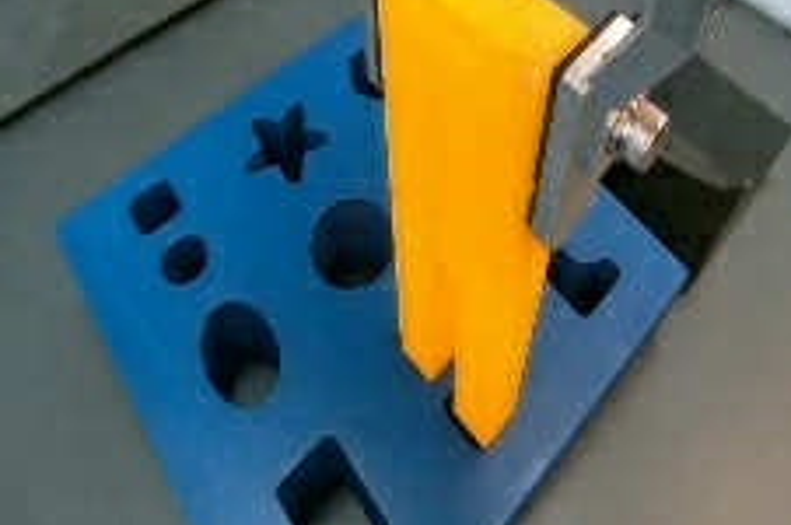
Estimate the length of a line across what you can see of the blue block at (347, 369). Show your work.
Actual size ≈ 23.5 cm
Opposite edges: (107, 189), (524, 502)
Size in pixels = √((524 - 107)² + (502 - 189)²) = 521 px
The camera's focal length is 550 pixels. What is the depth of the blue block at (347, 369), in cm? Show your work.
Depth = focal length · actual size / size in pixels = 550 · 23.5 / 521 = 24.8 cm
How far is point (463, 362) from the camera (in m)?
0.193
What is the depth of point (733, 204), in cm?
27.0
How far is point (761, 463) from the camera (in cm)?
27.7
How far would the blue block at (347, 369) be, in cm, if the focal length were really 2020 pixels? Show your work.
Depth = focal length · actual size / size in pixels = 2020 · 23.5 / 521 = 91.1 cm
